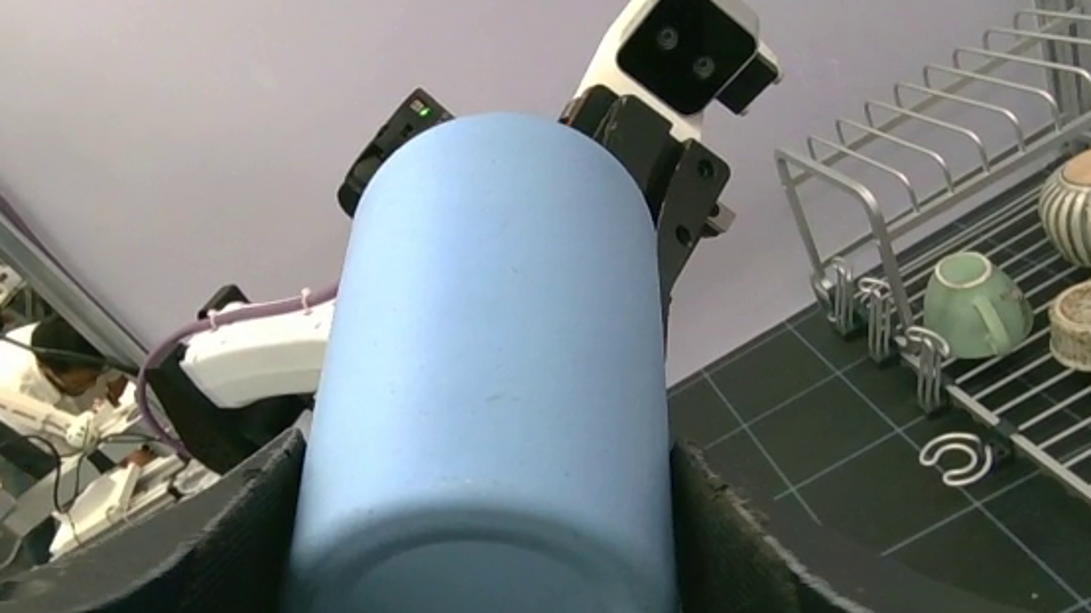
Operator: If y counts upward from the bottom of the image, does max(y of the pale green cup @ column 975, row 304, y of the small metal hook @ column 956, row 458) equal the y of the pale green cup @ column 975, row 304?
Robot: yes
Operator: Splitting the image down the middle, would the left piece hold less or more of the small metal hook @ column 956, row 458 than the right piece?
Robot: less
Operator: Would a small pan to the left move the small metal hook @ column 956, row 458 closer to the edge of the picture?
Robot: yes
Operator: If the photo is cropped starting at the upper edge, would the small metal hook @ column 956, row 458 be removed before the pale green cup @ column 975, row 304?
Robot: no
